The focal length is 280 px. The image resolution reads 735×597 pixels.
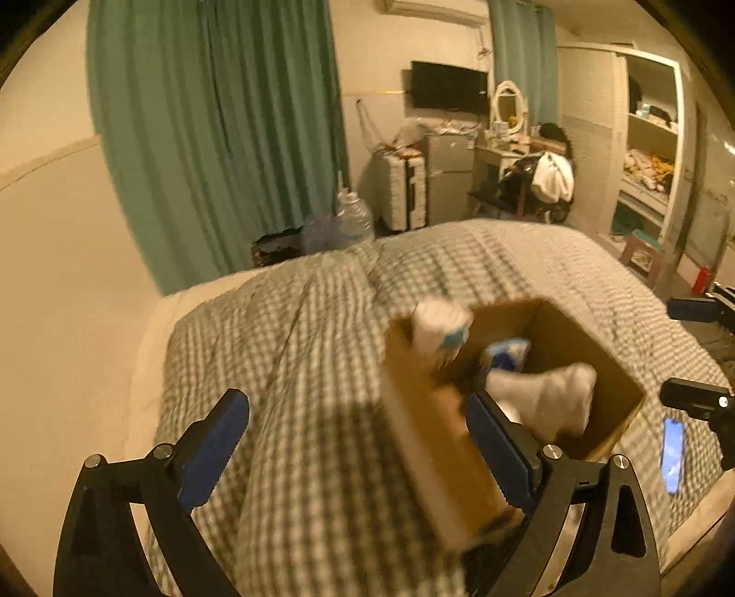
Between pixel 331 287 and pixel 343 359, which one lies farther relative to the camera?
pixel 331 287

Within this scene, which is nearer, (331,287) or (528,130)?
(331,287)

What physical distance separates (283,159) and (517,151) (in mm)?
1991

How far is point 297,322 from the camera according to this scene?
0.472 m

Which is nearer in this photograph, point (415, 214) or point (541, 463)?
point (541, 463)

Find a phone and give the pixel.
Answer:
(672, 453)

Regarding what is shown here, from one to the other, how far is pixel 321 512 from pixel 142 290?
0.774 m

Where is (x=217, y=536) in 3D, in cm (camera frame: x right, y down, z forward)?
(-17.1, 27.2, 23.4)

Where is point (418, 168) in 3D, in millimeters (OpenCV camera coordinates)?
(439, -1030, 1783)

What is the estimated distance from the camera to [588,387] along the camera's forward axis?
0.199 metres

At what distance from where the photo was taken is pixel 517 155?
170.4cm

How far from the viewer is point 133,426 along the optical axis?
0.425 metres

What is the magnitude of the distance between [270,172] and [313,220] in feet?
1.918

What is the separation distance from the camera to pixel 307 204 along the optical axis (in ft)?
7.453

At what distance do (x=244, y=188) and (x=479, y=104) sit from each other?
2.152 m

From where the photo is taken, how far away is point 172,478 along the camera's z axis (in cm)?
5.8

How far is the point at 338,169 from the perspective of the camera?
2159 mm

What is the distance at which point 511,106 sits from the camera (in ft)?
5.945
